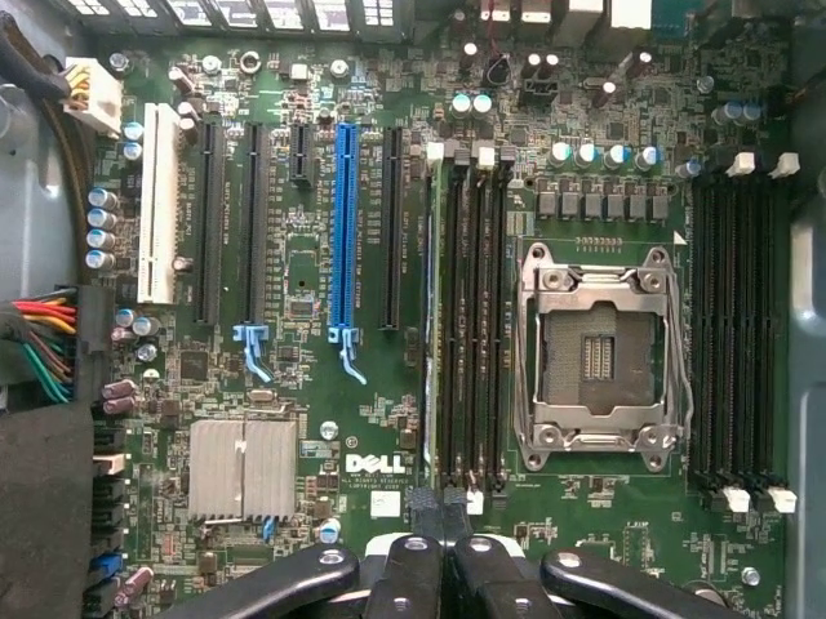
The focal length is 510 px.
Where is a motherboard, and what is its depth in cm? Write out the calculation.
Location: (400, 270)
Edge pixels: (118, 312), (781, 312)
Apparent size = 781 - 118 = 663 px
Actual size: about 30.4 cm
Depth = focal length * actual size / apparent size = 510 * 30.4 / 663 = 23.4 cm
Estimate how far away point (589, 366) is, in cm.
23.2
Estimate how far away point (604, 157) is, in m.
0.24
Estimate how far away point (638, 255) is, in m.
0.24
